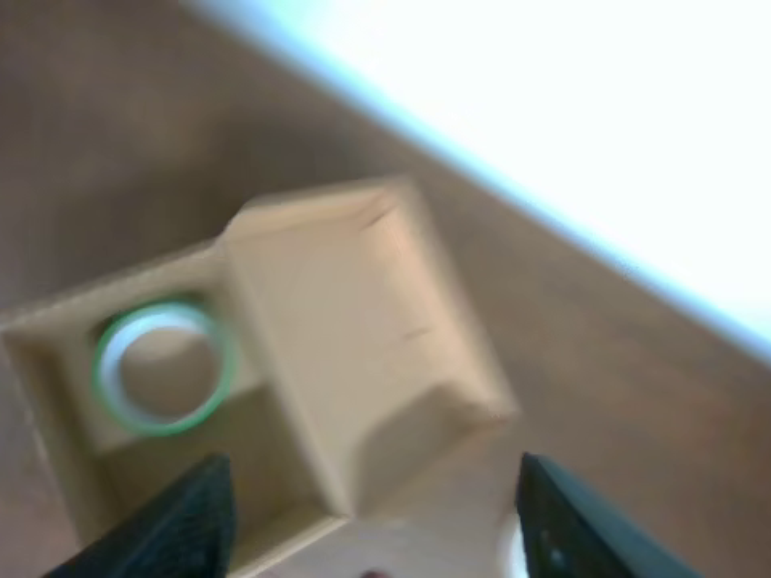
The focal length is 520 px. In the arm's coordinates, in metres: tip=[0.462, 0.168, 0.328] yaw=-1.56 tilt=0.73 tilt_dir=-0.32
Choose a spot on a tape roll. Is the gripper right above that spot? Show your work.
Tape roll: pixel (164, 315)
Spot straight below the gripper: (261, 434)
Offset right in the image ≈ -0.079 m
Offset up in the image ≈ 0.088 m
Image right, in the arm's axes = (cos(yaw), sin(yaw)) = (cos(-1.56), sin(-1.56)) = (0.011, -1.000)
Image up, in the arm's axes = (-sin(yaw), cos(yaw)) = (1.000, 0.011)
Move = offset right × image right + offset up × image up = -0.079 × (0.011, -1.000) + 0.088 × (1.000, 0.011) = (0.087, 0.080) m
Target = tip + move = (0.462, 0.168) + (0.087, 0.080) = (0.549, 0.248) m
Length of the move = √(0.087² + 0.080²) = 0.118 m
Lined up (within 0.02 m)? 0.118 ≥ 0.02, so no
